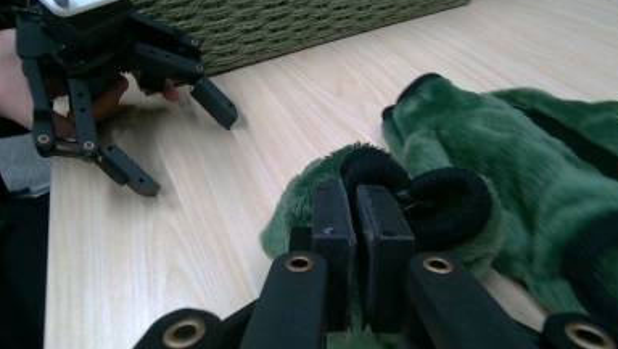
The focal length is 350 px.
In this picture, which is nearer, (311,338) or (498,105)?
(311,338)

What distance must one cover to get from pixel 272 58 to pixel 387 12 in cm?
13.4

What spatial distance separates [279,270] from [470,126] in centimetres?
16.8

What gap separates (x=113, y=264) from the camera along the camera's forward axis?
21.0cm

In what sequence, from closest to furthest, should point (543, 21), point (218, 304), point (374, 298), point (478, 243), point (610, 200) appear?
point (374, 298) → point (478, 243) → point (610, 200) → point (218, 304) → point (543, 21)

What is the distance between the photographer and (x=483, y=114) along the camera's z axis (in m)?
0.200

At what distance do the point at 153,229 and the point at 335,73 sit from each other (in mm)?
210

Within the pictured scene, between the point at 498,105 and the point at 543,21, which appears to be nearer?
the point at 498,105

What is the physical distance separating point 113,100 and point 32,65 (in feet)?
0.260

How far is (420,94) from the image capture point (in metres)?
0.232

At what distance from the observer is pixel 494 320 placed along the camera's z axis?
0.173ft

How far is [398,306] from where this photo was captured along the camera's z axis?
0.077 meters

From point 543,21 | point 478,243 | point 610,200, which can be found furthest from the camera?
point 543,21

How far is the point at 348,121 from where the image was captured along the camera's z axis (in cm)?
28.2

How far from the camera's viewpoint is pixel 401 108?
240mm

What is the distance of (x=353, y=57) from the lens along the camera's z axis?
349 millimetres

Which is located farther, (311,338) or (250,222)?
(250,222)

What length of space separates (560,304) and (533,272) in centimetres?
1.6

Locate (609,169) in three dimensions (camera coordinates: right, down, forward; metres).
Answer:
(0.170, -0.003, 0.195)

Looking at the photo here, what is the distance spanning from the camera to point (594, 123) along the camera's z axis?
0.202 m

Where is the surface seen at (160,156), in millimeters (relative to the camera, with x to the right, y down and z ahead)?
(-116, -14, 275)

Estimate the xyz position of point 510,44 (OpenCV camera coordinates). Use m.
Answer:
(0.198, -0.128, 0.342)

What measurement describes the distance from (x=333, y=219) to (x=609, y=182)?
0.135 m
